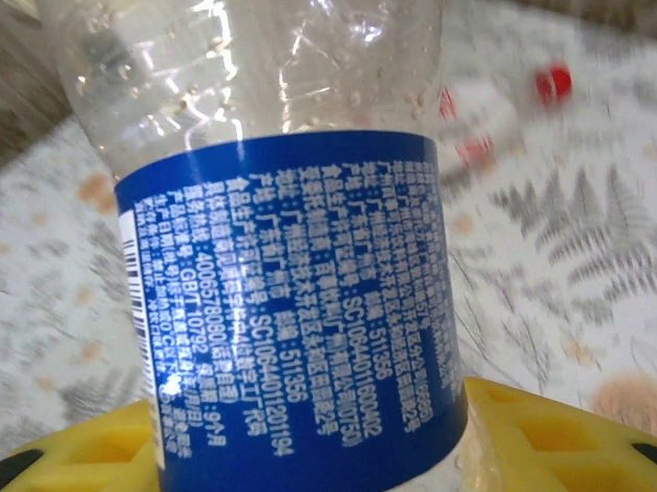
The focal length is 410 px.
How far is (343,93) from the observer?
0.199 ft

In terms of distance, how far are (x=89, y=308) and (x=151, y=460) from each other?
353 millimetres

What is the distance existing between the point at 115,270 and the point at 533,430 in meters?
0.382

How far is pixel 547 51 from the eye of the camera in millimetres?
363

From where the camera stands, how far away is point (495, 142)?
0.303 m

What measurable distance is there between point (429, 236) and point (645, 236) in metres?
0.275

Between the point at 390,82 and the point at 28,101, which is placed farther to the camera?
the point at 28,101

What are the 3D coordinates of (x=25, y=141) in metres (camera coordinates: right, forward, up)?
(-0.418, 0.559, 0.145)

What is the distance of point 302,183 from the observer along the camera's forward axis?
5.3 cm

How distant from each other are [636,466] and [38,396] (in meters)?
0.401

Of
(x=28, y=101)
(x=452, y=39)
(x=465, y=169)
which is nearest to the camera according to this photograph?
(x=465, y=169)

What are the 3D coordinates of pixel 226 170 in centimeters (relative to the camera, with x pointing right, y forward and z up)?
(-1.3, 5.2, 1.0)

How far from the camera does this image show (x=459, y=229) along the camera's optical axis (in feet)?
0.986

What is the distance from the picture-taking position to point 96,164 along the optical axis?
0.463m

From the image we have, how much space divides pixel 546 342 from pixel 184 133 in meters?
0.256

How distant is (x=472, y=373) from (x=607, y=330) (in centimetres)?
8.3

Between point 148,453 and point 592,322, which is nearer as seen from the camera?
point 148,453

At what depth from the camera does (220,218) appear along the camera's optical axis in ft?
0.170

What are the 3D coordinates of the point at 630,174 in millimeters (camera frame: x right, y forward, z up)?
(213, 286, 50)

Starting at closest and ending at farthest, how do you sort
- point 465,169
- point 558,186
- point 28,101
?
point 558,186
point 465,169
point 28,101

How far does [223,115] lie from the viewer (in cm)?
5.7

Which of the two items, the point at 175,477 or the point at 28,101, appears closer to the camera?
the point at 175,477

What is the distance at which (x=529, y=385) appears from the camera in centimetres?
23.9
